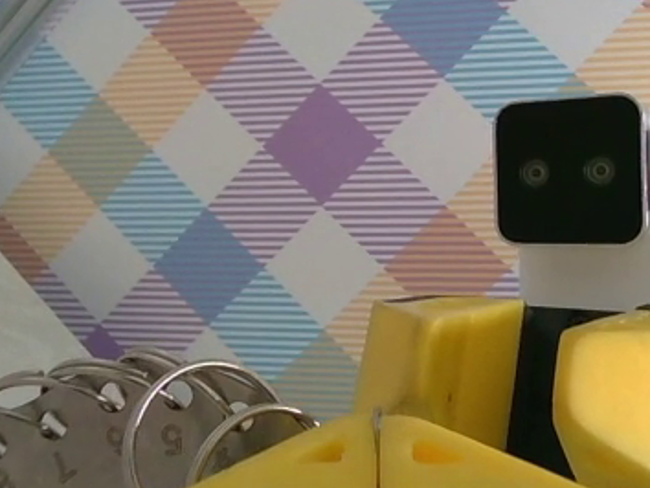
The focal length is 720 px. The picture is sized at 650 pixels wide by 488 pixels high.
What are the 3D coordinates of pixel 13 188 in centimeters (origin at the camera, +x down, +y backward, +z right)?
(-6.3, -81.8, -34.4)

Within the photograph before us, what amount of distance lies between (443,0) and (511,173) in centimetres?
53.1

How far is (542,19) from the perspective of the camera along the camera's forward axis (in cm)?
66.1

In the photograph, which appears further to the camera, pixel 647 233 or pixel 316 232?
pixel 316 232

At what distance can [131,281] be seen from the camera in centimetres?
79.0

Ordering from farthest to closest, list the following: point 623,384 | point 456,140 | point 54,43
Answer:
point 54,43 → point 456,140 → point 623,384

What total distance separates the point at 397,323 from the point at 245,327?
0.638m

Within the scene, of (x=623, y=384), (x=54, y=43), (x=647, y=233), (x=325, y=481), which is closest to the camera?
(x=325, y=481)

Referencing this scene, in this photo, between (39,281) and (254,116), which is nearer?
(254,116)

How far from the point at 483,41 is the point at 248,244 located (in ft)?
1.027

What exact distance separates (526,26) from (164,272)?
0.447 m

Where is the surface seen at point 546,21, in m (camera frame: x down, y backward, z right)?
(-0.212, -0.660, 0.211)

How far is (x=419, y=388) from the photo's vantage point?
0.123 metres

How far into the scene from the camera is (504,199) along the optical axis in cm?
20.5

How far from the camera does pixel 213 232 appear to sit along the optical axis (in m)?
0.763

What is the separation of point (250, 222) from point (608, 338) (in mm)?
654

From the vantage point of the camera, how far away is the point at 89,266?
80.1 cm

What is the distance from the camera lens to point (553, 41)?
0.660m

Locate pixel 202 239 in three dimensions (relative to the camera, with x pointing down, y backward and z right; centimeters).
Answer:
(-0.6, -76.6, -12.6)

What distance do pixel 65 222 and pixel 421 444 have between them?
0.781m

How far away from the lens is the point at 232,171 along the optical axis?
0.753 m

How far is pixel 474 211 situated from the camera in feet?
2.278
